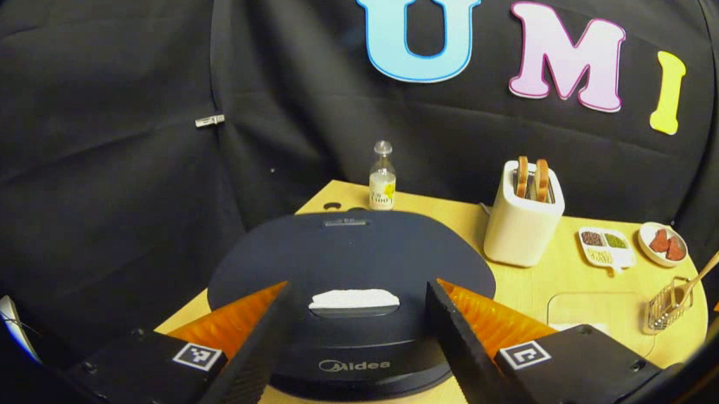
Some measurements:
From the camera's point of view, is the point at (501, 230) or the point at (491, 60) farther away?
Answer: The point at (491, 60), by depth.
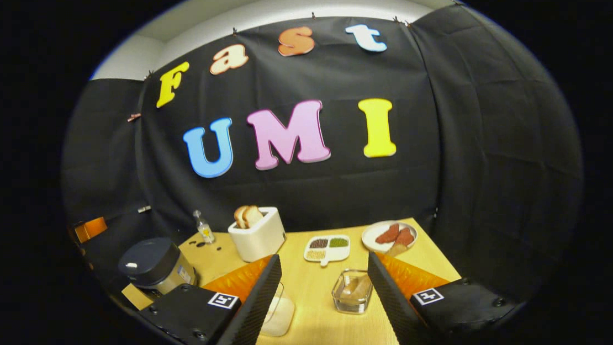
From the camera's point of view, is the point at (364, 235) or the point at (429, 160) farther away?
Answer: The point at (429, 160), by depth.
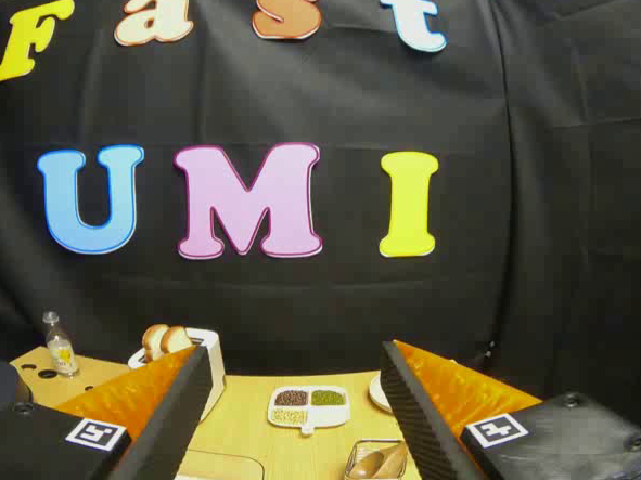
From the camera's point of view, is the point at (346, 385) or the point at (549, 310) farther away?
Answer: The point at (549, 310), by depth.
